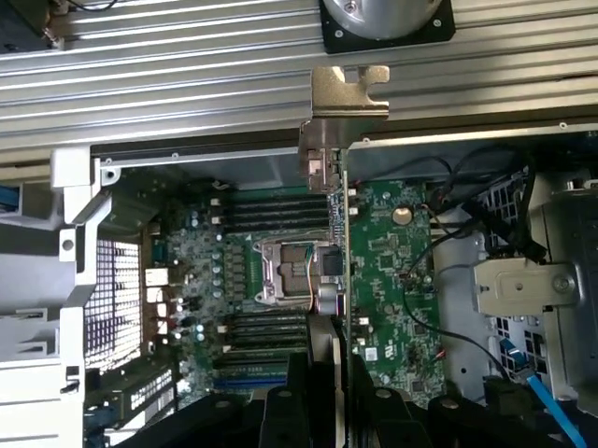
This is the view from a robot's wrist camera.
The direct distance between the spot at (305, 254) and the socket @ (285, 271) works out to 1.1 inches.
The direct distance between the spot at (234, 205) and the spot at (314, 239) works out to 3.8 inches.
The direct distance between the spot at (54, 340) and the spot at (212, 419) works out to 16.4 inches.
